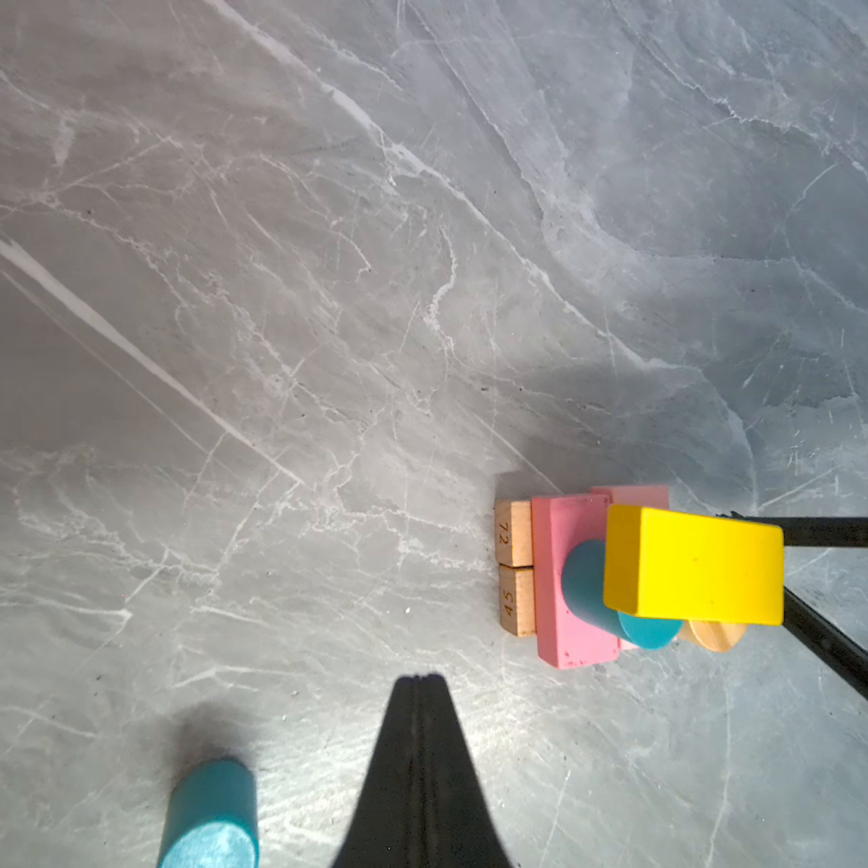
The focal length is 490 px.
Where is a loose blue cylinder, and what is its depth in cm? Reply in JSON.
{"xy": [209, 812], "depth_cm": 14.6}
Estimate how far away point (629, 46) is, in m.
0.257
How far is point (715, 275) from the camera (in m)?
0.265
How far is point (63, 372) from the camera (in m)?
0.164
